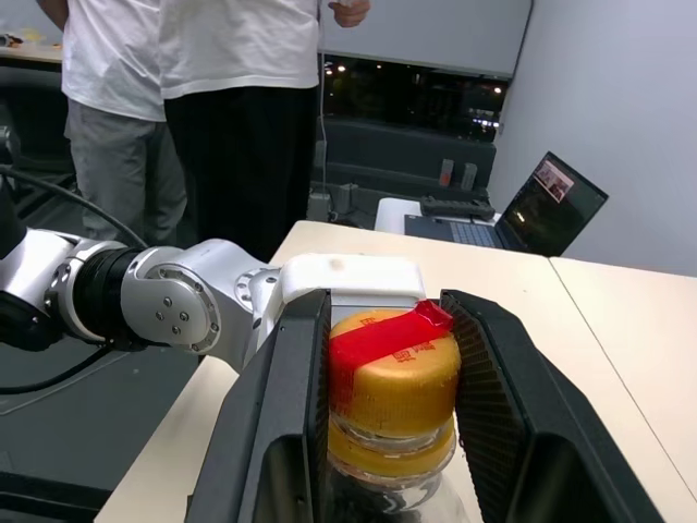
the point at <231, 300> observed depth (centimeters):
22.4
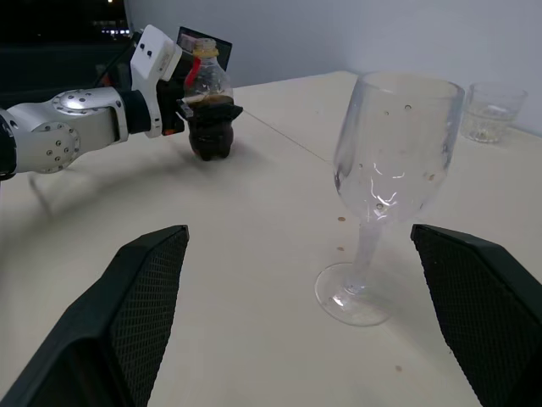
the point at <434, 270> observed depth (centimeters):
9.0
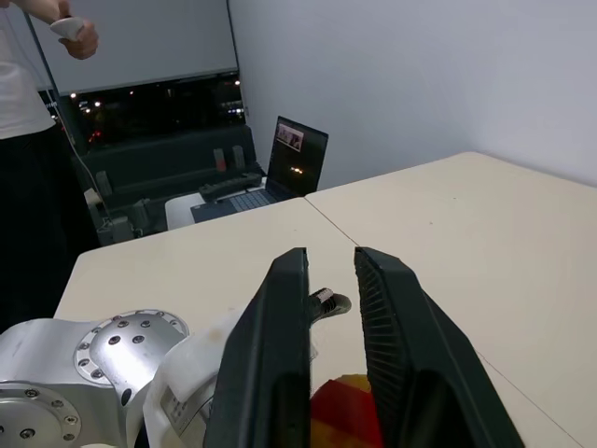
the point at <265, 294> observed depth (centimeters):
7.2
